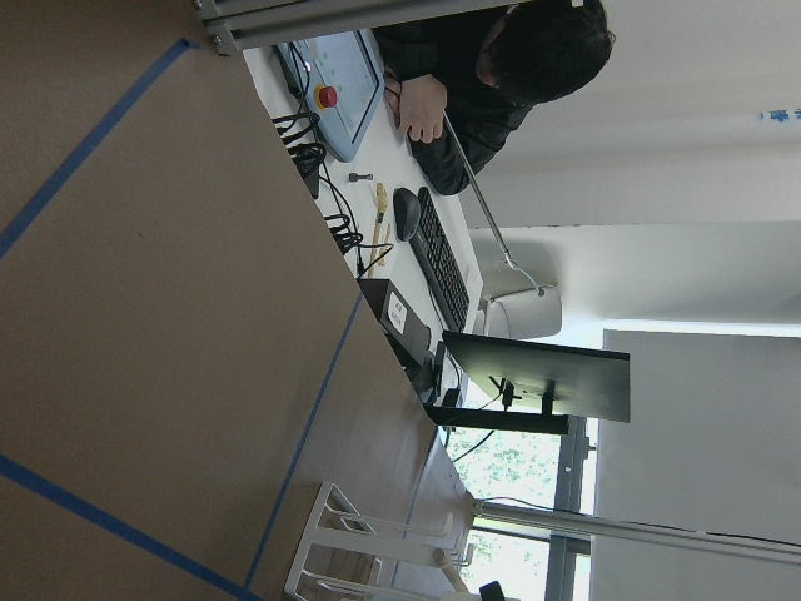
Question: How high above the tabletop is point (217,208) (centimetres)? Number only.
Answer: 0.0

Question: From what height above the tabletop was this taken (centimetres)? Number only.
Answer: 36.3

